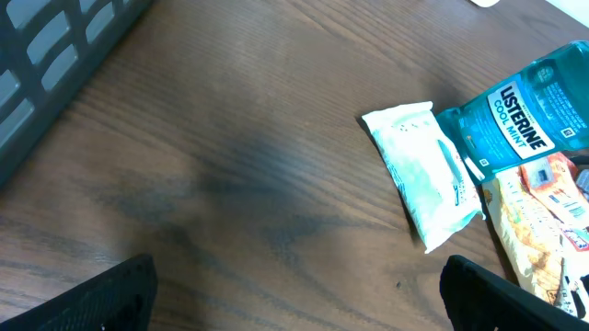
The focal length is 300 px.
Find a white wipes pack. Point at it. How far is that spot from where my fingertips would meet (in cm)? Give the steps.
Where the fingertips would meet: pixel (293, 271), depth ≈ 9.5 cm
White wipes pack: pixel (421, 159), depth ≈ 24.0 cm
Forward = object depth - fingertip depth = 24.0 - 9.5 = 14.5 cm
Right of the fingertips ≈ 10.2 cm
Down from the fingertips ≈ -3.9 cm
Straight-line distance = √(forward² + right² + down²) = √(14.5² + 10.2² + (-3.9)²) = 18.2 cm
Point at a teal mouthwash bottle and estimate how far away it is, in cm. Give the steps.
Position in the image: (522, 122)
Edge pixels: (510, 77), (549, 153)
Apparent size = √((549 - 510)² + (153 - 77)²) = 85 px
True size ≈ 6.4 cm
Distance = focal length · true size / apparent size = 300 · 6.4 / 85 = 22.6 cm
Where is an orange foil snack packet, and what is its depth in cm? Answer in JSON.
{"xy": [548, 174], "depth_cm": 29.3}
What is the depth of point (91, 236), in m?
0.164
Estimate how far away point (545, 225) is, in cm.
27.1
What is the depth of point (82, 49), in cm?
15.8
